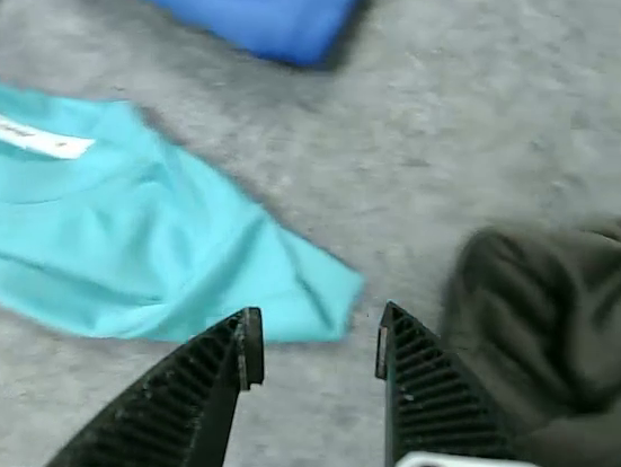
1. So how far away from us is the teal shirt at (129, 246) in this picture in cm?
20.0 cm
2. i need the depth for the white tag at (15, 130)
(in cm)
20.5 cm
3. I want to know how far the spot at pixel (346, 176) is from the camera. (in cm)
22.5 cm
